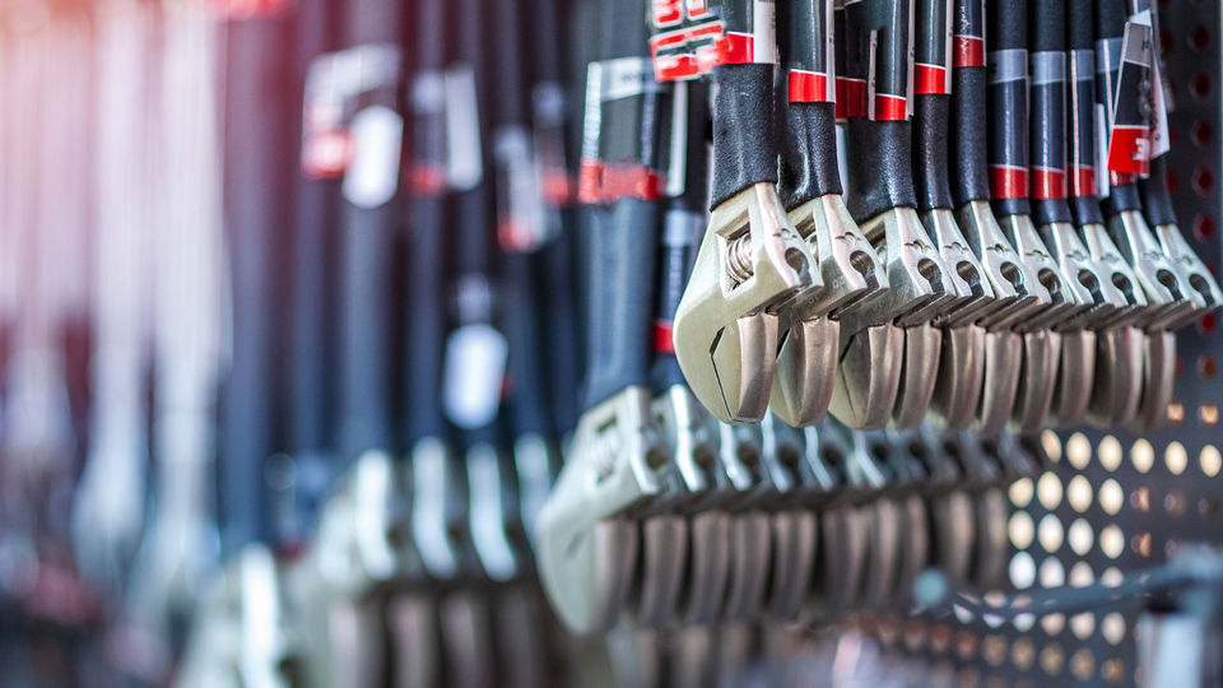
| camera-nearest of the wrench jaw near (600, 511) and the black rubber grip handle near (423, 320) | The wrench jaw |
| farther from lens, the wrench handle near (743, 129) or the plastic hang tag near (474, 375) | The plastic hang tag |
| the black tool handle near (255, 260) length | 8.4 inches |
